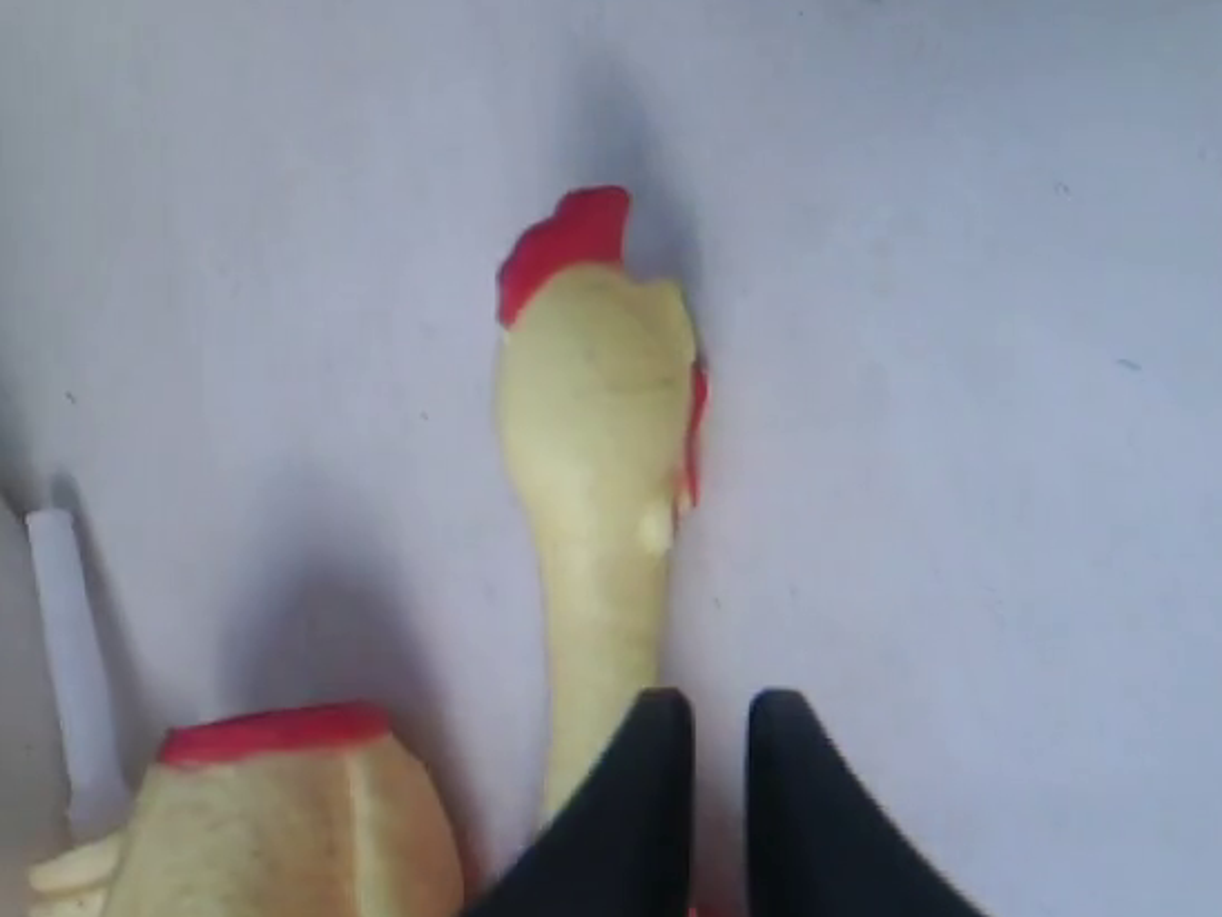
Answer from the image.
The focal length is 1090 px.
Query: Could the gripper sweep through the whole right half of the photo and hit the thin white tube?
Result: no
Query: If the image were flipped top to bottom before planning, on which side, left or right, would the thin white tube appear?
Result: left
